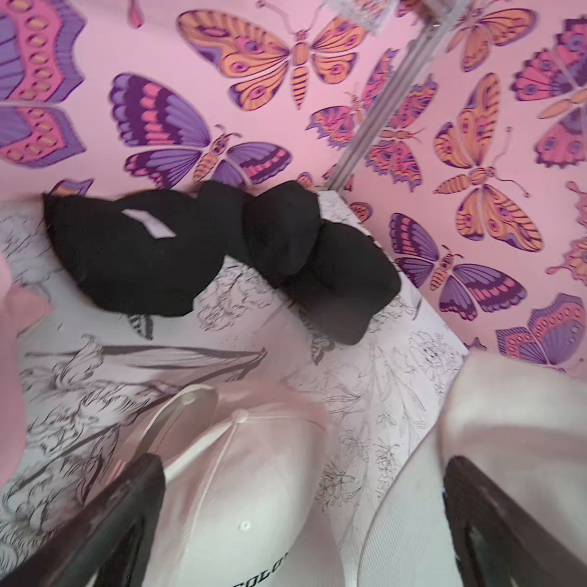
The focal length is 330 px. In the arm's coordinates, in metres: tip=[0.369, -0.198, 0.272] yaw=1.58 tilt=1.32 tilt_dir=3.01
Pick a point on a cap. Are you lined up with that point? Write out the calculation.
Cap: pixel (137, 247)
Going straight down, the gripper lands at: (172, 569)
Gap right in the image ≈ -0.108 m
Gap up in the image ≈ 0.251 m
Image right, in the arm's axes = (cos(yaw), sin(yaw)) = (cos(1.58), sin(1.58)) = (-0.009, 1.000)
Image up, in the arm's axes = (-sin(yaw), cos(yaw)) = (-1.000, -0.009)
Move = gap right × image right + gap up × image up = -0.108 × (-0.009, 1.000) + 0.251 × (-1.000, -0.009) = (-0.250, -0.110) m
New position = tip + move = (0.369, -0.198) + (-0.250, -0.110) = (0.119, -0.308) m
Length of the move = √((-0.250)² + (-0.110)²) = 0.273 m
Lined up (within 0.02 m)? 0.273 ≥ 0.02, so no
